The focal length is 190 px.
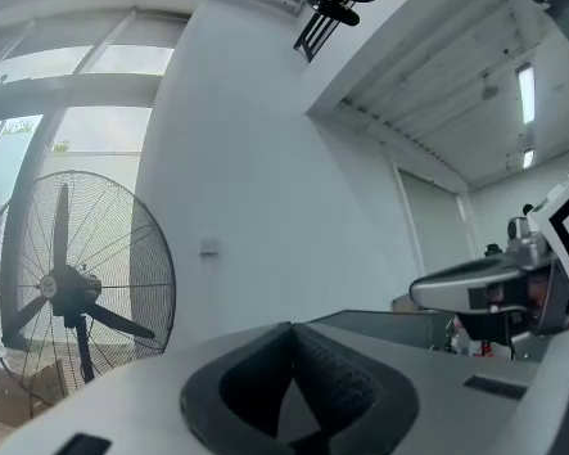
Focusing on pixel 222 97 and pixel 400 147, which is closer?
pixel 222 97

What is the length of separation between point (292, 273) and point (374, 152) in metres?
1.827

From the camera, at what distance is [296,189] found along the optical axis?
136.4 cm

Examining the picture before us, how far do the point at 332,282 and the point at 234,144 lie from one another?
115.7 cm

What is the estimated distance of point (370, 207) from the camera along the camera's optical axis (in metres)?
1.731

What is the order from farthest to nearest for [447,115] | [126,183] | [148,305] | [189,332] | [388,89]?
[447,115] > [388,89] > [126,183] > [189,332] > [148,305]

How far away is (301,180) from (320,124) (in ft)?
2.574

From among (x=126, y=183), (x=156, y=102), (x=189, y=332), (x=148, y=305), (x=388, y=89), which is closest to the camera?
(x=148, y=305)

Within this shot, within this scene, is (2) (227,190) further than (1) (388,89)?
No

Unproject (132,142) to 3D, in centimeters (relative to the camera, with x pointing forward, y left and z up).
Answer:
(126.8, 124.4, 69.3)

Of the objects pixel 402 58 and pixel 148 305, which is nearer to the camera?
pixel 148 305

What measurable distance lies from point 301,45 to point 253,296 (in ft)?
9.687

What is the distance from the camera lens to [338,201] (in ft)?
5.053

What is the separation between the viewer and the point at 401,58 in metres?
1.257

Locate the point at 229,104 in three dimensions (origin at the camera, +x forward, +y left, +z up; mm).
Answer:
(1296, 426, 936)

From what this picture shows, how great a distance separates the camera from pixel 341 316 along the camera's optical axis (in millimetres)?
786

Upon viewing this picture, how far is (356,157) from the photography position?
6.131ft

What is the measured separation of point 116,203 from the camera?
1.895 feet

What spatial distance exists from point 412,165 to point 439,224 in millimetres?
1190

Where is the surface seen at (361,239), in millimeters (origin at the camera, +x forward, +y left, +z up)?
(1547, -646, -104)

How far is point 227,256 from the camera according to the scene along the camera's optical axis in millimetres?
1020

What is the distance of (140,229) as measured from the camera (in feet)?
2.014

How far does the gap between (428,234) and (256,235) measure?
2708mm
